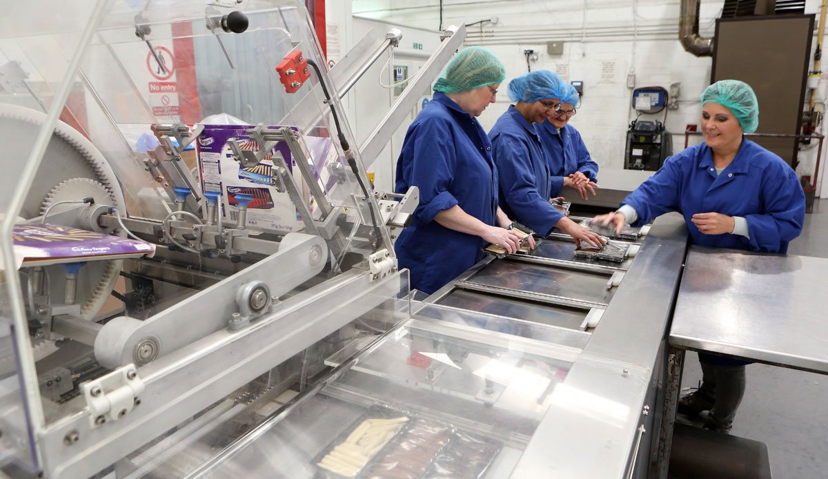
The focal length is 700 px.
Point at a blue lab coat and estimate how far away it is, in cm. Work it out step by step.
Position in the image: (444, 186)
Edges: (434, 291), (450, 100)
Apparent span = sqrt((450 - 434)^2 + (291 - 100)^2) = 192 px
True span ≈ 80.6 cm
Distance = focal length * true span / apparent span = 700 * 80.6 / 192 = 293.9 cm
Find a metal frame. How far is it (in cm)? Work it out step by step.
Position in the image: (409, 98)
Edges: (363, 161), (464, 25)
Apparent span = sqrt((464 - 363)^2 + (161 - 25)^2) = 169 px
True span ≈ 55.0 cm
Distance = focal length * true span / apparent span = 700 * 55.0 / 169 = 227.8 cm
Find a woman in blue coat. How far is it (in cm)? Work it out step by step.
Position in the image: (722, 214)
Edges: (717, 430), (727, 79)
Apparent span = sqrt((727 - 717)^2 + (430 - 79)^2) = 351 px
True span ≈ 150.6 cm
Distance = focal length * true span / apparent span = 700 * 150.6 / 351 = 300.3 cm
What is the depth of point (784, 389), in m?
3.854
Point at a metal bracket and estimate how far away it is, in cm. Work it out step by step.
Position in the image: (174, 161)
Edges: (167, 125), (190, 211)
Apparent span = sqrt((190 - 167)^2 + (211 - 125)^2) = 89 px
True span ≈ 27.4 cm
Distance = focal length * true span / apparent span = 700 * 27.4 / 89 = 215.5 cm
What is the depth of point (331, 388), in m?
1.867
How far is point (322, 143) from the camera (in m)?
1.862
